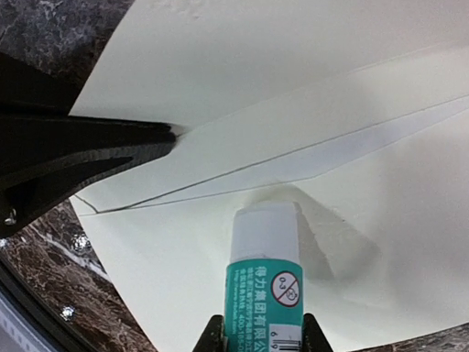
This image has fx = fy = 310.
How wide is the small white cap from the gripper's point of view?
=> 0.019m.
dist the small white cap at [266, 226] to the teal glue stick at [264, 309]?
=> 0.024m.
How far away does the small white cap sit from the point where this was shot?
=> 0.090m.
